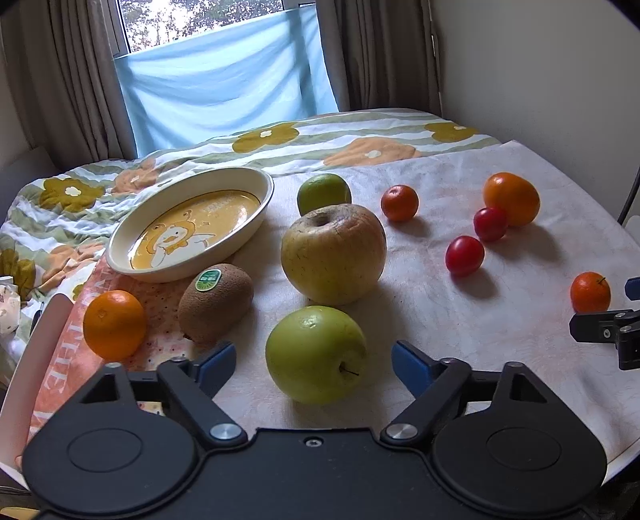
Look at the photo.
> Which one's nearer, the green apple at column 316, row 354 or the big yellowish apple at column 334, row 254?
green apple
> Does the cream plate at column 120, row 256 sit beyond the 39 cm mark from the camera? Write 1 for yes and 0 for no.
0
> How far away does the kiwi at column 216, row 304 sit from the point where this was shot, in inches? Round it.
8
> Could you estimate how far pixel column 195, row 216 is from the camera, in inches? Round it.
13
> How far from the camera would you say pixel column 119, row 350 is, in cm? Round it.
19
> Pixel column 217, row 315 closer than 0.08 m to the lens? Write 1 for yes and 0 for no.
0
